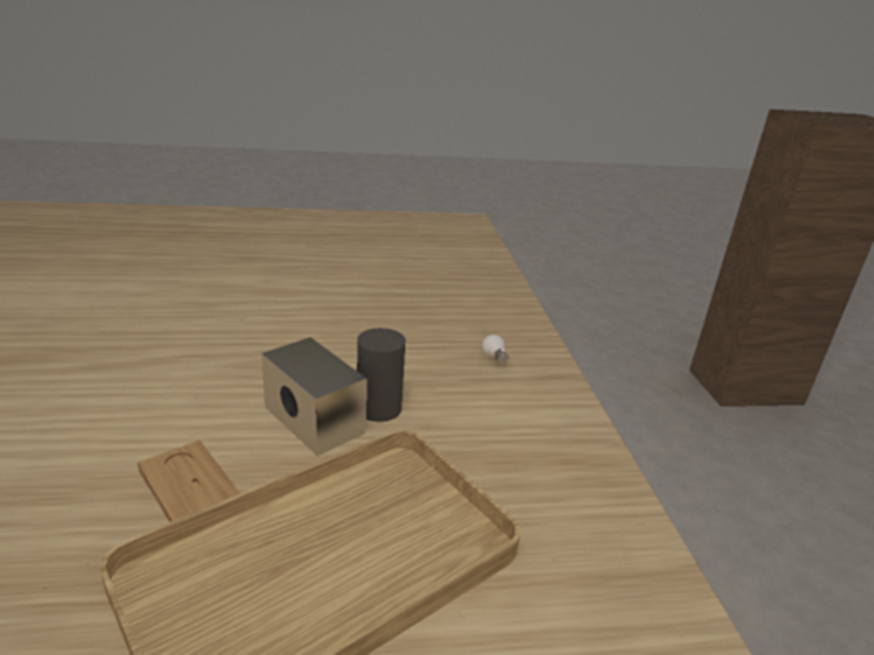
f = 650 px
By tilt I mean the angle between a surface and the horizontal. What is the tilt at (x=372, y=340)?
0°
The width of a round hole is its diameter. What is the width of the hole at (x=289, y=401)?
0.033 m
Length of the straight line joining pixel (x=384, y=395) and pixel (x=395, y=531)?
0.157 m
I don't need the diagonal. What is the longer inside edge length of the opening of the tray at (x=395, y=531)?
0.276 m
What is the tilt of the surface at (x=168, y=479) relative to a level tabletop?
0°
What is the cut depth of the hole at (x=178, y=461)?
0.003 m
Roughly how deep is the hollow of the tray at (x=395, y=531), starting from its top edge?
0.019 m
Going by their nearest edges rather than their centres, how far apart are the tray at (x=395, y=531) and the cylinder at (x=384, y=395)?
0.045 m
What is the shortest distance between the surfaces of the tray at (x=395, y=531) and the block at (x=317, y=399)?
0.030 m
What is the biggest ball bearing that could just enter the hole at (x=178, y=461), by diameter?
0.024 m
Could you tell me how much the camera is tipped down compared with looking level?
28°
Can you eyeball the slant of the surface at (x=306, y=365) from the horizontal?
0°
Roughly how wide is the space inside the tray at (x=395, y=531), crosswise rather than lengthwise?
0.162 m
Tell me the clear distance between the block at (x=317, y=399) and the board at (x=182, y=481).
0.080 m
